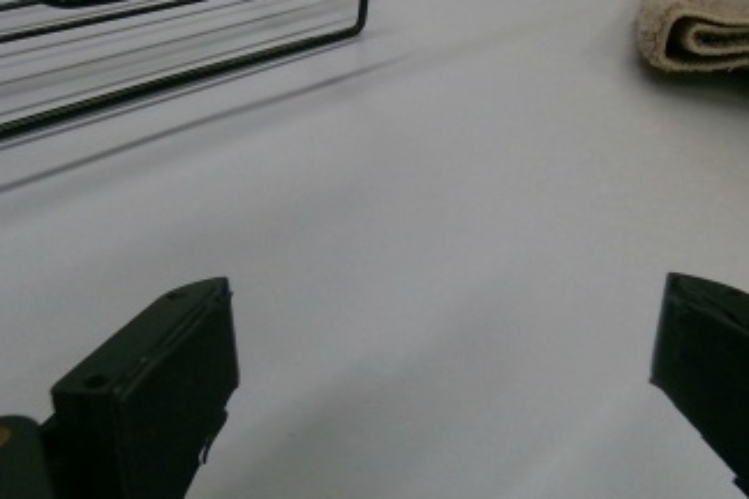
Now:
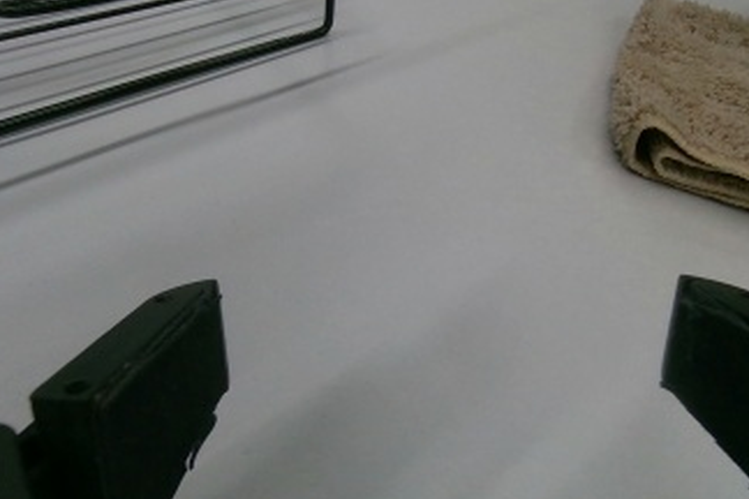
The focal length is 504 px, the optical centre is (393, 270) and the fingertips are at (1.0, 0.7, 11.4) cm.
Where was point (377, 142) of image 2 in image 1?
[412, 137]
